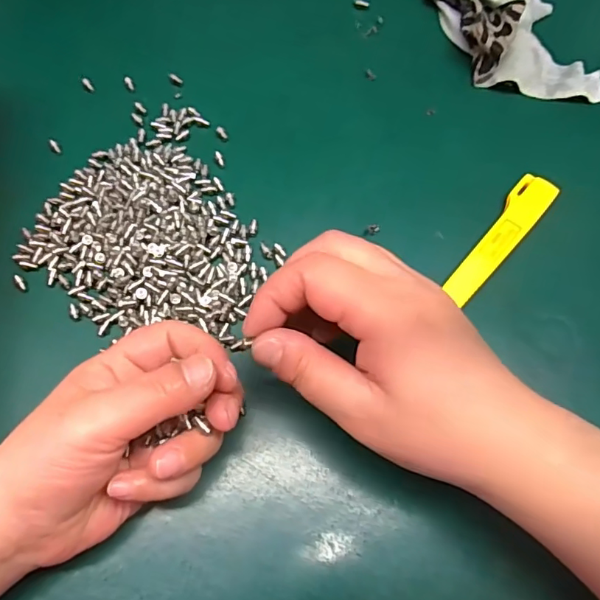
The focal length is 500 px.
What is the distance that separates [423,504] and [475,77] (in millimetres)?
279

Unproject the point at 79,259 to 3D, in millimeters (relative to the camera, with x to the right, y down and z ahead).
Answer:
(-129, -24, 282)

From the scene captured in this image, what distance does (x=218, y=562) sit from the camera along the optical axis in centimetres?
23.0

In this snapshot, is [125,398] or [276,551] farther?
[276,551]

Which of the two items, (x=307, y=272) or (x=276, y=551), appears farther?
(x=276, y=551)

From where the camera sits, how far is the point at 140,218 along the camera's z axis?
0.958 ft

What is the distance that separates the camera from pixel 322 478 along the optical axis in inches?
9.75

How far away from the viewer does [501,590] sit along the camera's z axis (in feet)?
0.775

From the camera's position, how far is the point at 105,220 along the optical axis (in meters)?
0.289

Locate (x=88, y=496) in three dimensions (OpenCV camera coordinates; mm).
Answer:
(-84, 78, 190)

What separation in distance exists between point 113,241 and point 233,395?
0.431ft

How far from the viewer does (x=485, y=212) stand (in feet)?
1.015

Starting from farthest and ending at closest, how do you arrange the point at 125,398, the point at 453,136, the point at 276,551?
the point at 453,136, the point at 276,551, the point at 125,398

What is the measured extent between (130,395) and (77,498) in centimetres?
4.6

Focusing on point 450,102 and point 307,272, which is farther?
point 450,102

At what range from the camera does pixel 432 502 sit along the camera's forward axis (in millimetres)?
248

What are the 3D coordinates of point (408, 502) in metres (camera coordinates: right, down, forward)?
(0.052, 0.098, 0.249)

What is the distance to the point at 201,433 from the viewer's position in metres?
0.209

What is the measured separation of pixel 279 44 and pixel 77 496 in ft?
1.056

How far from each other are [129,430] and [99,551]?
8.8 centimetres

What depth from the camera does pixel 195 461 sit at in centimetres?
20.5

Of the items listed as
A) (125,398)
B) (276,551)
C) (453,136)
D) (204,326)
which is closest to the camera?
(125,398)

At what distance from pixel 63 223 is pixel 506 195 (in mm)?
265
